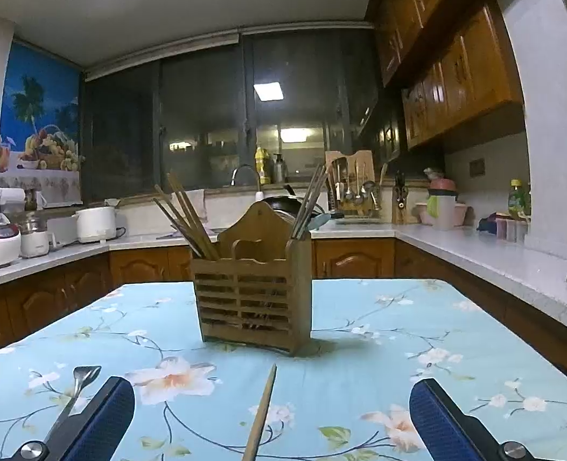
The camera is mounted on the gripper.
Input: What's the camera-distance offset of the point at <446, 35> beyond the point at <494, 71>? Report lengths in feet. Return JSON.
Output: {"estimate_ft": 1.0}
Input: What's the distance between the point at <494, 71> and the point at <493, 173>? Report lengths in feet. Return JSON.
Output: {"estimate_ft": 2.3}
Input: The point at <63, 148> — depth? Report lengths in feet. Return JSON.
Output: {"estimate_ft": 6.7}
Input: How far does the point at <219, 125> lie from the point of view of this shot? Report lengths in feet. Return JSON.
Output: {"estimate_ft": 7.3}
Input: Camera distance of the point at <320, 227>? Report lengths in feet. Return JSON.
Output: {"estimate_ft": 5.4}
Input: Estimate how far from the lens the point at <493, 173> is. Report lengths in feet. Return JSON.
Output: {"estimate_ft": 4.7}
